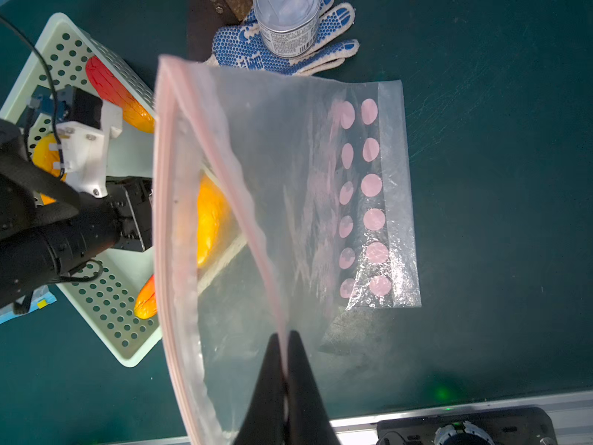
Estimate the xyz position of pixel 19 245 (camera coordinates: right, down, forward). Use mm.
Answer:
(-195, 15, 163)

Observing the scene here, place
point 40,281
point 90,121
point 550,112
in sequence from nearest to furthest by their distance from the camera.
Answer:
point 40,281 → point 90,121 → point 550,112

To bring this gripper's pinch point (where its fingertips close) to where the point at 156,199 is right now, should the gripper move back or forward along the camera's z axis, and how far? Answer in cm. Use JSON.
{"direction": "back", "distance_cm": 1.7}

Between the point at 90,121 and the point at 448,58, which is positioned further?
the point at 448,58

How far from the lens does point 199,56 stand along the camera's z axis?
12.53 inches

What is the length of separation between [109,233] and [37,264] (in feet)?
0.195

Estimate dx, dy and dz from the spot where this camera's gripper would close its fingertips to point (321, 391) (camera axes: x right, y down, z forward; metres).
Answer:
(0.041, 0.179, 0.278)

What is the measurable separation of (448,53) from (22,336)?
79.5 cm

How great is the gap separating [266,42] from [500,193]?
0.321 metres

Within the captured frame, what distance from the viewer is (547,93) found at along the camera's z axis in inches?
11.40

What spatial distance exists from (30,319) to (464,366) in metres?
0.701

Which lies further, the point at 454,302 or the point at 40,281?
the point at 454,302

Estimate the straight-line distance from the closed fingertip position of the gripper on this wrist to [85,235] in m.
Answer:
0.210

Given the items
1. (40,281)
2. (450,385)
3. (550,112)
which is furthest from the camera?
(450,385)

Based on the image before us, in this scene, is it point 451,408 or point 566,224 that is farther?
point 451,408

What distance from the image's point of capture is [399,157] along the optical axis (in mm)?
314

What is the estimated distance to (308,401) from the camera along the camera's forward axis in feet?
0.223

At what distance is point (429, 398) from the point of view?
35.7cm

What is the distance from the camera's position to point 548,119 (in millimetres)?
293

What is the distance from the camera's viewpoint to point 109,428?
0.437 meters

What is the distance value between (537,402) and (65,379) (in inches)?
28.21

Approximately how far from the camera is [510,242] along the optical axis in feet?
1.040

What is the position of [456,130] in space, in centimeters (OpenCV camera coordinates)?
(18.8, -10.2, 30.5)

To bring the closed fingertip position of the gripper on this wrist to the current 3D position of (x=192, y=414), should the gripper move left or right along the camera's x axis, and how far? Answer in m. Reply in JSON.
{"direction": "left", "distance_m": 0.035}

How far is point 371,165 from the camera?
31.5 centimetres

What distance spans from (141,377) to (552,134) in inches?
25.57

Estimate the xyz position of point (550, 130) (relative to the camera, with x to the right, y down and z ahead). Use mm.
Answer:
(283, -97, 295)
